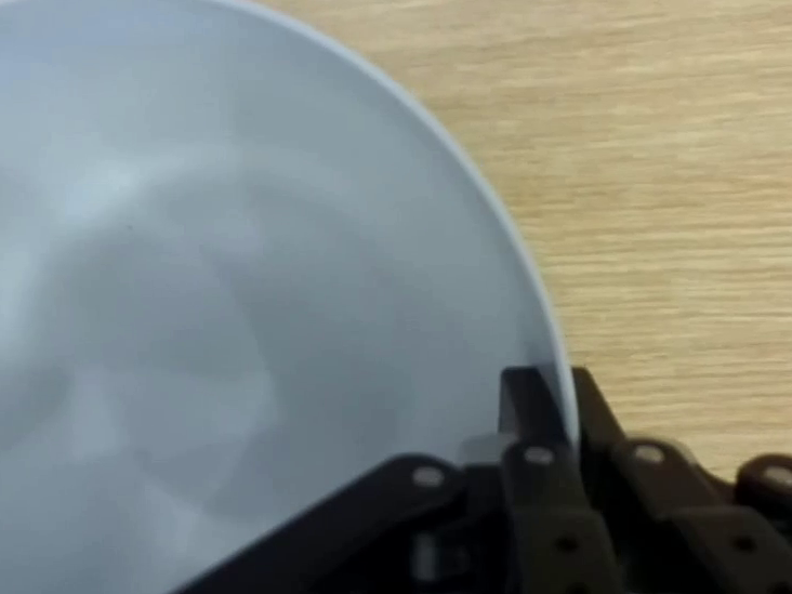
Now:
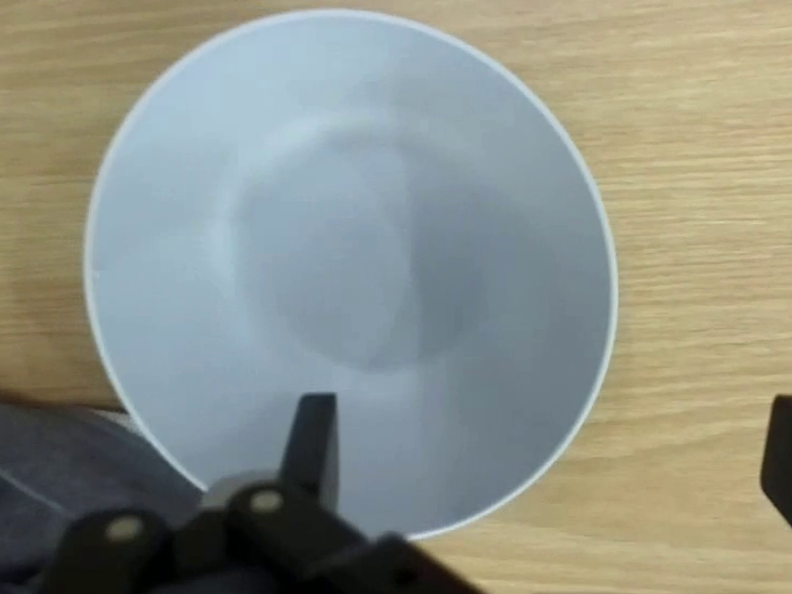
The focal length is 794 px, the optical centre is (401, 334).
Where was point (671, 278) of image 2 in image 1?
[674, 396]
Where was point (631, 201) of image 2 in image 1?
[615, 288]
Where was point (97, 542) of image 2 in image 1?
on the gripper
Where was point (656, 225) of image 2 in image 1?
[651, 322]
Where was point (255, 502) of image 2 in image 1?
on the gripper
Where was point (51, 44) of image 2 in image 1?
out of view
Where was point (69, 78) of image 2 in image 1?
out of view
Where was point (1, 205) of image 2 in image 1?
out of view
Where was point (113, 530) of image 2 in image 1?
on the gripper
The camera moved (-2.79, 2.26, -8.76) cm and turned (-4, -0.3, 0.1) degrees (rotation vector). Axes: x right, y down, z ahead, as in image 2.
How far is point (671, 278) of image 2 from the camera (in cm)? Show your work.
Match in image 1: (674, 396)
Lens distortion: small
Without the rotation = (674, 396) rotated by (4, 0.3, -0.1) degrees = (678, 340)
Shift in y = 340 - 278 = 62 px
Pixels from centre = 340 - 334 = 6 px
Depth = (focal length * move down - pixels from centre * move ahead) / shift = (794 * 2.26 - 6 * (-8.76)) / 62 = (1794.44 - (-52.56)) / 62 = 1847 / 62 = 29.8 cm
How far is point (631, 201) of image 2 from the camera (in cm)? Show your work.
Match in image 1: (615, 288)
Lens distortion: small
Without the rotation = (615, 288) rotated by (4, 0.3, -0.1) degrees = (621, 232)
Shift in y = 232 - 201 = 31 px
Pixels from centre = 232 - 334 = -102 px
Depth = (focal length * move down - pixels from centre * move ahead) / shift = (794 * 2.26 - (-102) * (-8.76)) / 31 = (1794.44 - 893.52) / 31 = 900.92 / 31 = 29.1 cm
